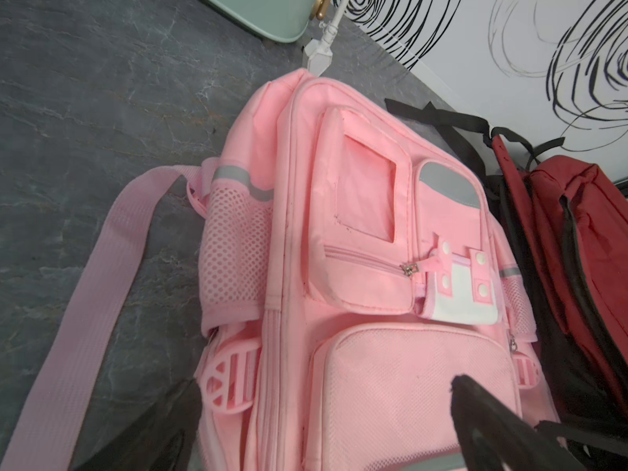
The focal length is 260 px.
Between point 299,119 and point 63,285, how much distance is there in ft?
0.592

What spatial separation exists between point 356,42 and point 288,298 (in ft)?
1.301

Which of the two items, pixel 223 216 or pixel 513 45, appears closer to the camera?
pixel 223 216

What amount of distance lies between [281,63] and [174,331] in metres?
0.281

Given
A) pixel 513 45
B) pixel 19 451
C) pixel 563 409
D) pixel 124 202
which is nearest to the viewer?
pixel 19 451

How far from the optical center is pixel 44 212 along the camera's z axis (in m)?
0.169

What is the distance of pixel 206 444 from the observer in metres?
0.134

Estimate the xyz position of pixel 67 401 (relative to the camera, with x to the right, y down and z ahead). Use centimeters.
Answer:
(-13.4, 8.5, 14.7)

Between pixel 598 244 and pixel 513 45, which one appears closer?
pixel 598 244

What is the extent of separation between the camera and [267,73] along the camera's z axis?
29.0 cm

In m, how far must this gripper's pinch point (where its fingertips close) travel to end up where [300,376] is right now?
0.073

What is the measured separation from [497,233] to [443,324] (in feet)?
0.570

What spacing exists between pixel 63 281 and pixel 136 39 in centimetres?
19.6

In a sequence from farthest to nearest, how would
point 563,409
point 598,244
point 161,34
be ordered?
point 598,244
point 563,409
point 161,34

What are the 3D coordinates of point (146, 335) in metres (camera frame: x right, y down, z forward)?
(-0.107, 0.061, 0.173)

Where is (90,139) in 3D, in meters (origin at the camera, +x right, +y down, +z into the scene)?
(-0.158, -0.064, 0.193)

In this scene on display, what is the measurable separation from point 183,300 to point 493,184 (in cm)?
46.1

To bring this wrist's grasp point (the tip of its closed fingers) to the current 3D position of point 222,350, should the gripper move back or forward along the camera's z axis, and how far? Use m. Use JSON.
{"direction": "forward", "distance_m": 0.047}

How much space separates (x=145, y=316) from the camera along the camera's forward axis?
176 mm

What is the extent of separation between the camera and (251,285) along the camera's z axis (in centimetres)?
15.8

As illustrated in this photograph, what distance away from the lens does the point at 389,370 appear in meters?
0.189

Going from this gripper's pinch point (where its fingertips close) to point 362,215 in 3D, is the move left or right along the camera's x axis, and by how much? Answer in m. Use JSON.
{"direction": "right", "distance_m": 0.037}

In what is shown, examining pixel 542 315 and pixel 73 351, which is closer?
pixel 73 351

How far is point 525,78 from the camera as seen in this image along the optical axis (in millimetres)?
475

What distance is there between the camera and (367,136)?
23.4cm

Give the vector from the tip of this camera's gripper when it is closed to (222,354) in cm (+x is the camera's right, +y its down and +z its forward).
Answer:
(-5.2, 0.7, 4.5)

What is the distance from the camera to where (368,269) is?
0.197 meters
